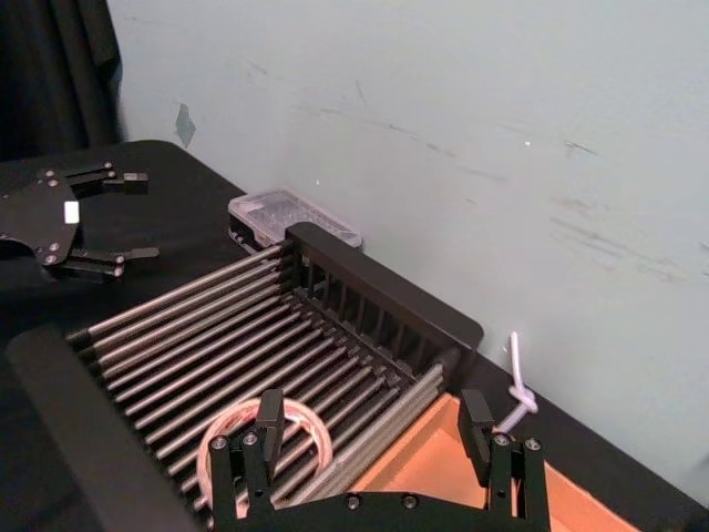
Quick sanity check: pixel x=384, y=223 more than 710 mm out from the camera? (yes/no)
No
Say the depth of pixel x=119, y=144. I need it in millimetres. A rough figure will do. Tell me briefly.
Roughly 785 mm from the viewpoint.
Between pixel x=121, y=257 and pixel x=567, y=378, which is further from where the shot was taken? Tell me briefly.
Pixel x=567, y=378, by depth.
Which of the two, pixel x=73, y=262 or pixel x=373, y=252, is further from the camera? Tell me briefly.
I'd go with pixel x=373, y=252.
